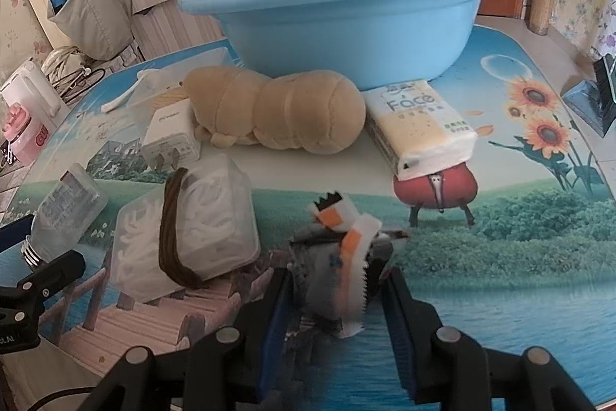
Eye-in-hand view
Operator: How wide is the plush toy, so I know how far to open the claw (centimeters)?
Robot: approx. 3.7 cm
Operator: Find the distance between the blue basin and the camera. (Unit: centimeters)
Robot: approx. 13.5 cm
Operator: Given the table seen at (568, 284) and the tissue pack, return the one farther from the camera.
Robot: the tissue pack
